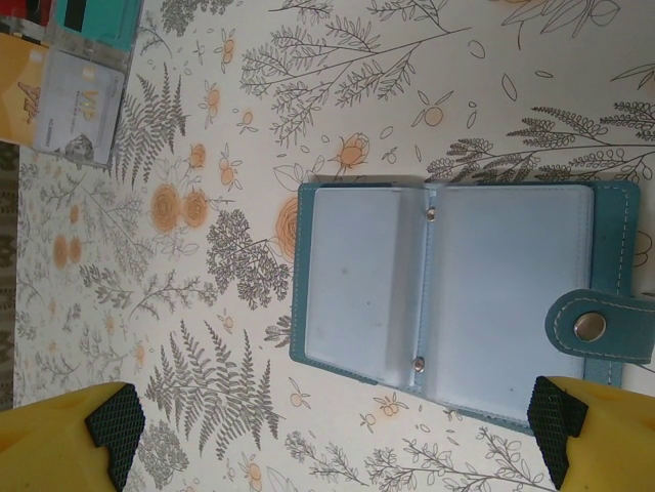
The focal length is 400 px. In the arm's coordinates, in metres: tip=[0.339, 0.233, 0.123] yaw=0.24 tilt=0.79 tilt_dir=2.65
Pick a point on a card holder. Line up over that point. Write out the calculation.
Card holder: at (450, 288)
Going straight down, the gripper lands at: (471, 337)
Offset right in the picture ≈ -0.008 m
Offset up in the picture ≈ 0.022 m
Picture right, in the arm's axes = (cos(yaw), sin(yaw)) = (cos(0.24), sin(0.24)) = (0.971, 0.238)
Picture up, in the arm's axes = (-sin(yaw), cos(yaw)) = (-0.238, 0.971)
Move = offset right × picture right + offset up × picture up = -0.008 × (0.971, 0.238) + 0.022 × (-0.238, 0.971) = (-0.013, 0.019) m
New position = tip + move = (0.339, 0.233) + (-0.013, 0.019) = (0.326, 0.252) m
Distance to move = √((-0.013)² + 0.019²) = 0.023 m
Lined up before moving (within 0.02 m)? 0.023 ≥ 0.02, so no
